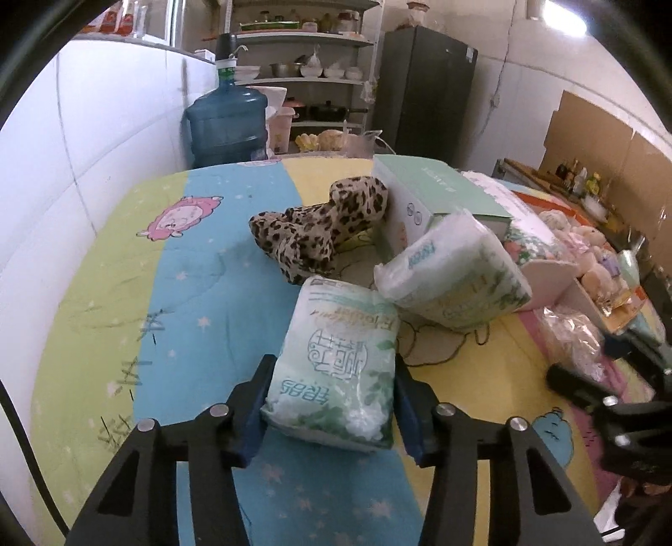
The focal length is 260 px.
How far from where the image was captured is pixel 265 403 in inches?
3.32

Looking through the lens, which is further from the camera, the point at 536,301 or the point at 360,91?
the point at 360,91

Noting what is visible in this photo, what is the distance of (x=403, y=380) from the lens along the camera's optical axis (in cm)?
9.3

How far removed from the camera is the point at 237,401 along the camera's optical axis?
0.264ft

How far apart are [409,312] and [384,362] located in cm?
6.3

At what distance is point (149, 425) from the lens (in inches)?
2.36

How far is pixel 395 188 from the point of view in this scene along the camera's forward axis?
0.143m

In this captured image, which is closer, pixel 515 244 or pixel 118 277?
pixel 515 244

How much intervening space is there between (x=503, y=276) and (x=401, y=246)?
0.226 feet

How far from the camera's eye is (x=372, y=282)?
169mm

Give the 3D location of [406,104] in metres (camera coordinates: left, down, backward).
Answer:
(-0.503, -1.296, -1.363)

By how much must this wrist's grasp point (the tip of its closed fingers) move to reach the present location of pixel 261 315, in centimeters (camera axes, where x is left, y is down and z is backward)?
(4.1, -2.2, -1.5)

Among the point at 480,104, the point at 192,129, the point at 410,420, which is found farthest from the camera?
the point at 480,104

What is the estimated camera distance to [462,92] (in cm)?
127.7

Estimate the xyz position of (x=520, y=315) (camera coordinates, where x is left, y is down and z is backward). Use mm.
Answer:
(-145, 17, -161)

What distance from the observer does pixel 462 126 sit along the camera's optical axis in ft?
4.996

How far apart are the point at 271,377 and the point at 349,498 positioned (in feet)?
0.209

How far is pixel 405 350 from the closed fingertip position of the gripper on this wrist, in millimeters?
41

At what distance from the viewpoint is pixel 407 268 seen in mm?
104

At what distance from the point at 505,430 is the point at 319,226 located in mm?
122

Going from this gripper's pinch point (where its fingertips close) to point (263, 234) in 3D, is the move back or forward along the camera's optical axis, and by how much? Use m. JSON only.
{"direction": "forward", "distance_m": 0.029}

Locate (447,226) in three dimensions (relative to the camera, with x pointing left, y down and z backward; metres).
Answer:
(-0.044, -0.026, -0.090)

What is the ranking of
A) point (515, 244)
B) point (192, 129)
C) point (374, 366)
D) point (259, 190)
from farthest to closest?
point (192, 129) > point (259, 190) > point (515, 244) > point (374, 366)

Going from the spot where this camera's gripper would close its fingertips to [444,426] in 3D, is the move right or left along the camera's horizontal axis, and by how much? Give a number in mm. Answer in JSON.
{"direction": "right", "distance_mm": 35}

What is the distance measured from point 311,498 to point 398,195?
0.163 meters

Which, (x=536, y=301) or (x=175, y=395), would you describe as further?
(x=536, y=301)

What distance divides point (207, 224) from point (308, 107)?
1828mm
